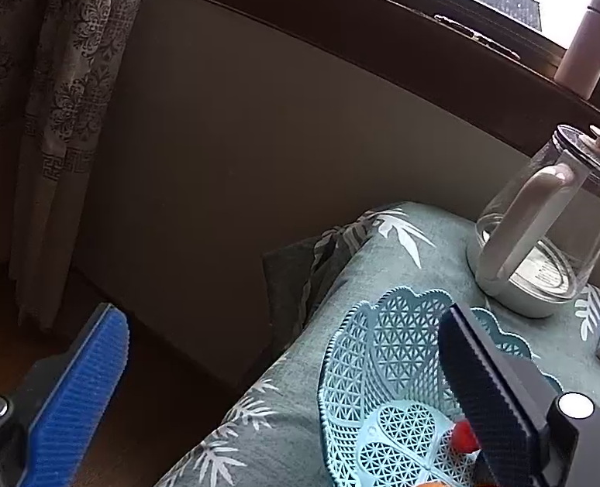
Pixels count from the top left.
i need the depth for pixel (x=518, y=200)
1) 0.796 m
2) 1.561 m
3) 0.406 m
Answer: 3
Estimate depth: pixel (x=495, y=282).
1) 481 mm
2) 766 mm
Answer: 1
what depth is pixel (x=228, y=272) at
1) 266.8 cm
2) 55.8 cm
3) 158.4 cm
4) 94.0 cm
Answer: 4
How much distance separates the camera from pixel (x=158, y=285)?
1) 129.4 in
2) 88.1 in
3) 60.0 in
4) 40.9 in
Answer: 4
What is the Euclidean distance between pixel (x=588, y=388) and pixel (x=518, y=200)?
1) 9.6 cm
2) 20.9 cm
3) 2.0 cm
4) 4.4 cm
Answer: 2
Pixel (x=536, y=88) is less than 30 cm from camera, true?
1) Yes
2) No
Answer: 2
